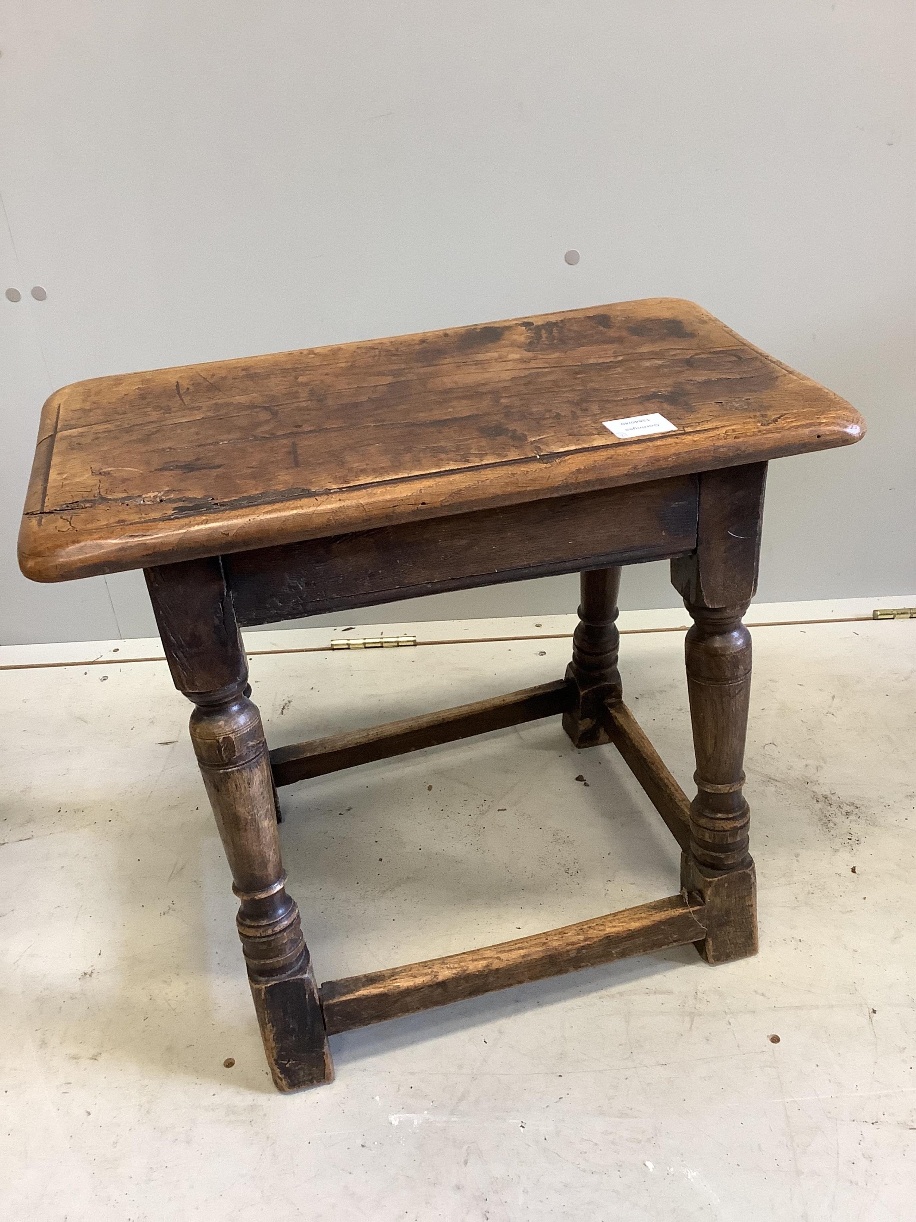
How long is the brass hinge @ 371,642, measured along its longest visible side? No need to be exact. Don't use digits.
eight centimetres

Next: overall length of the white paper label @ 640,425. No need to be exact. Don't use digits.
four centimetres

How long would the worn wooden edge @ 414,500 be if I held it up to a ruler? No need to be exact. Don't use digits.
forty-two centimetres

